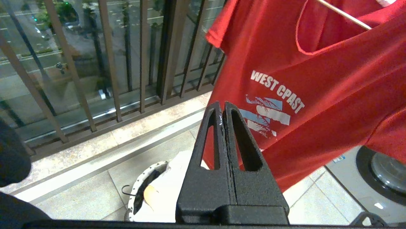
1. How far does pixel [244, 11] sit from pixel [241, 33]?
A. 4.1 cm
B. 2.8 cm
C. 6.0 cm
A
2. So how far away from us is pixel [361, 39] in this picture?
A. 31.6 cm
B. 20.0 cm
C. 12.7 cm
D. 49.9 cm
A
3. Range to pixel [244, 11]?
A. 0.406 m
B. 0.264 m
A
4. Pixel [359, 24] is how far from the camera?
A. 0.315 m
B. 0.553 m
A
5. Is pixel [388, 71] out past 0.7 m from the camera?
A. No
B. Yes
A
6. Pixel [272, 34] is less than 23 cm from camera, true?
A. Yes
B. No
B
